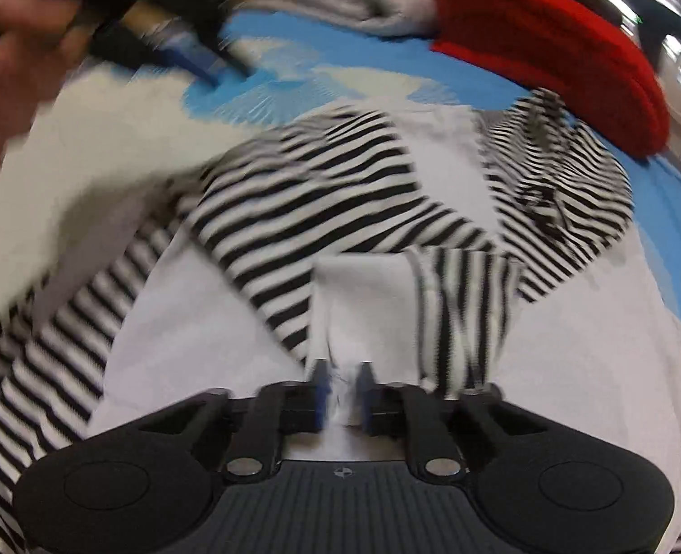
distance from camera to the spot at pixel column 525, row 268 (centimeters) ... 25.5
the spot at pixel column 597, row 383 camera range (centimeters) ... 19.3
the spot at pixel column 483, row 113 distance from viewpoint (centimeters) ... 42.0
